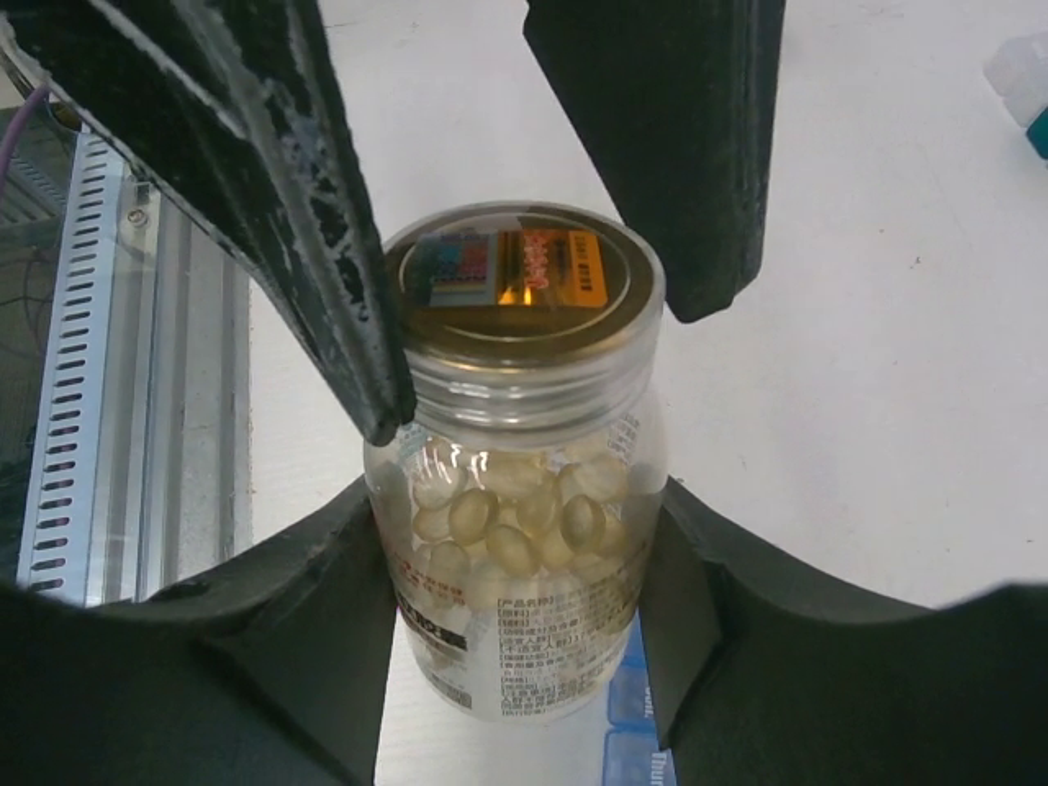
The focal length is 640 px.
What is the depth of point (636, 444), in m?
0.096
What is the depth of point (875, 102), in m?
0.434
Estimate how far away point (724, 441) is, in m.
0.349
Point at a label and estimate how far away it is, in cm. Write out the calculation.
Position in the image: (551, 269)
Edge pixels: (407, 266), (603, 268)
Size in pixels = √((603 − 407)² + (268 − 266)²) = 196 px
Physical size ≈ 2.6 cm
Depth = focal length × physical size / size in pixels = 640 × 2.6 / 196 = 8.5 cm
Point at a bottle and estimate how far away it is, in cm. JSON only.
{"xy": [518, 492], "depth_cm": 9.0}
